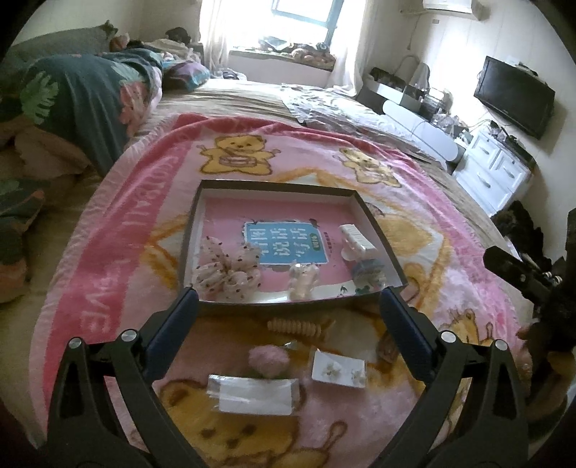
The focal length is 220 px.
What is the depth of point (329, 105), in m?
1.153
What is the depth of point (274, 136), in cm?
62.4
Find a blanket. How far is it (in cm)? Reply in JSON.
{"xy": [119, 230], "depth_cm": 28.6}
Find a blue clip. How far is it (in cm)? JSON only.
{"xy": [369, 274], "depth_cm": 30.6}
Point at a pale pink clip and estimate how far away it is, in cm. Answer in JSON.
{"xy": [304, 279], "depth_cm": 25.8}
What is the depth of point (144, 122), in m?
0.586
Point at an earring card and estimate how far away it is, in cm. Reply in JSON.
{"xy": [338, 368], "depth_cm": 20.2}
